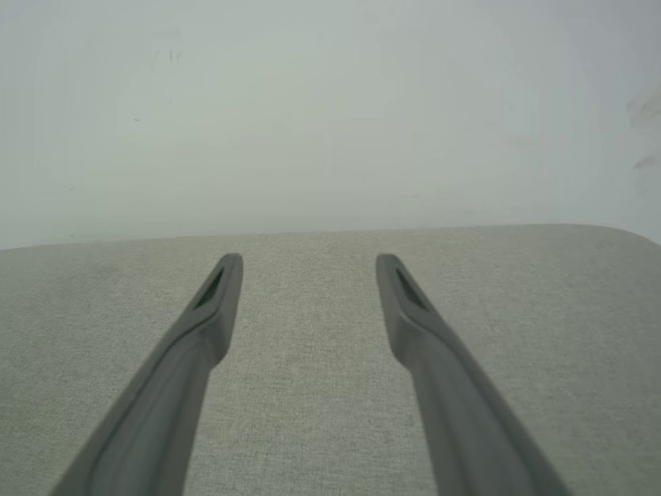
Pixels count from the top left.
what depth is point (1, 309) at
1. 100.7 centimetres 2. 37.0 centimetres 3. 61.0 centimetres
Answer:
2.
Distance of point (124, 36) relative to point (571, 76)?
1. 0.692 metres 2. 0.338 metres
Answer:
1.
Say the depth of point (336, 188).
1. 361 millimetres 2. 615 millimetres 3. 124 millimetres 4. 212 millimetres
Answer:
2.
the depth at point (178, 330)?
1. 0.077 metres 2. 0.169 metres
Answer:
1.
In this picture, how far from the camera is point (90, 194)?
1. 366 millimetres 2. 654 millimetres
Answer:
2.
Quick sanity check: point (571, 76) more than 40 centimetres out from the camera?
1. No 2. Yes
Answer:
2.
